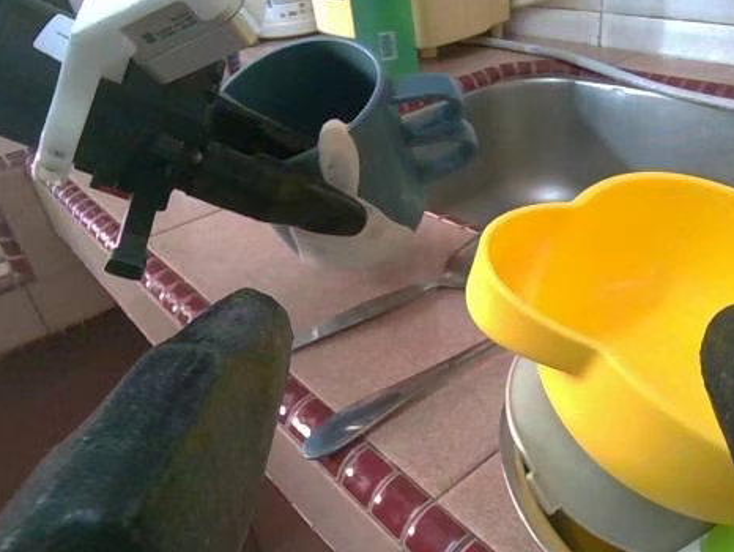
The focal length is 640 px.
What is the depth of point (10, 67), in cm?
19.5
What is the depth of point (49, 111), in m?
0.198
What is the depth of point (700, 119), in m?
0.583
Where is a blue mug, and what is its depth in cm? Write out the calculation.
Location: (317, 79)
Edge pixels: (284, 48), (450, 173)
Apparent size = sqrt((450 - 284)**2 + (173 - 48)**2) = 208 px
Physical size ~ 9.6 cm
Distance from the camera = focal length * physical size / apparent size = 640 * 9.6 / 208 = 29.5 cm
